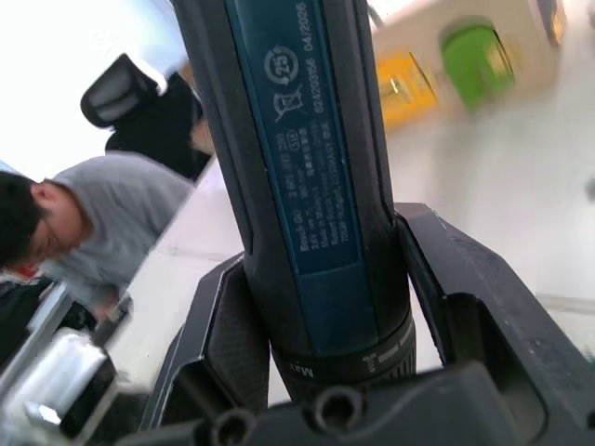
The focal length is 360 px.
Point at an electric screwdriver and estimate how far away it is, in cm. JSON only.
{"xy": [285, 74], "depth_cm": 5.9}
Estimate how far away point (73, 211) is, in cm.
88.2
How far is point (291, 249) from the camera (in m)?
0.068
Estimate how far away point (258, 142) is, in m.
0.062
